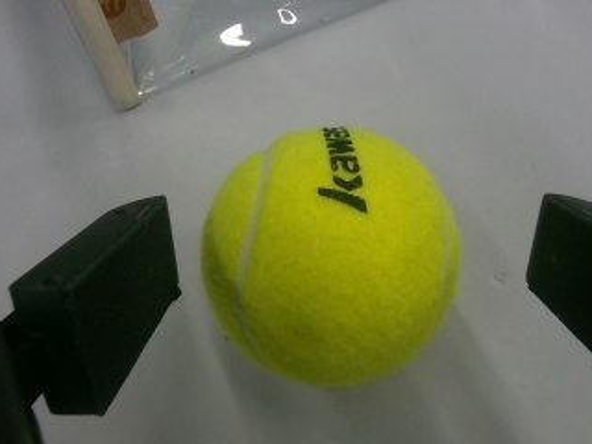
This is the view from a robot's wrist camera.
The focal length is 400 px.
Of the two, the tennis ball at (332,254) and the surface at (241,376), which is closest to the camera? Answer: the tennis ball at (332,254)
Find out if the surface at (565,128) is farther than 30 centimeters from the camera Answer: no
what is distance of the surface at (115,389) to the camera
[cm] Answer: about 7 centimeters
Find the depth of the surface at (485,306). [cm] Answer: about 13 centimeters
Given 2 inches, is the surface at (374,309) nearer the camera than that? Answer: no
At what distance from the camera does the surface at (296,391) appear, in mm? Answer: about 127 millimeters
